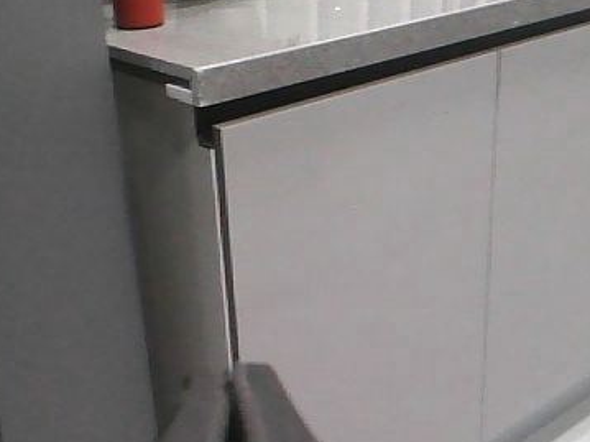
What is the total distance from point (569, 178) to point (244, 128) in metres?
0.677

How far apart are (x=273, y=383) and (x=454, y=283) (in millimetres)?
1138

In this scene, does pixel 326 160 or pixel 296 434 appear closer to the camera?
pixel 296 434

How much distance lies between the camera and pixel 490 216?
1.227m

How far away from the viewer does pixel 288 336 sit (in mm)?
1011

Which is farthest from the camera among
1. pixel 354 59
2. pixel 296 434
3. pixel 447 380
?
pixel 447 380

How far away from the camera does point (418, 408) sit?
1.242 m

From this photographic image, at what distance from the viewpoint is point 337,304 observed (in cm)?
104.8

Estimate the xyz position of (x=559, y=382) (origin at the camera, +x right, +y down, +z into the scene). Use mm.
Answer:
(480, 293, 1532)

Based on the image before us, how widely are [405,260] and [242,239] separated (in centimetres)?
28.5

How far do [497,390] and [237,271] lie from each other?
2.112 feet

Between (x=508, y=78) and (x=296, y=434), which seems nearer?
(x=296, y=434)

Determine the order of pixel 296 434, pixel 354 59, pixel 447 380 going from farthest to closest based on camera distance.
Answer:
1. pixel 447 380
2. pixel 354 59
3. pixel 296 434

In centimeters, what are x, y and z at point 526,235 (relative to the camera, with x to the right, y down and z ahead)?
(36.3, 2.3, 130.7)

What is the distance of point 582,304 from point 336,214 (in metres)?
0.699

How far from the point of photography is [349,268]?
1042 millimetres

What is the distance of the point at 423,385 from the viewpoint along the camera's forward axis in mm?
1235

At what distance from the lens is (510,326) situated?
1.354 metres

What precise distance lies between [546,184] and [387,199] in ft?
1.219

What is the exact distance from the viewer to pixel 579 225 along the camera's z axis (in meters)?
1.405

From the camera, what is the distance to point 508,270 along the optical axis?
1.300 m

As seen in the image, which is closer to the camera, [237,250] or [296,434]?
[296,434]

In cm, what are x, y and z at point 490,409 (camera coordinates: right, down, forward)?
(32.4, 31.5, 139.0)
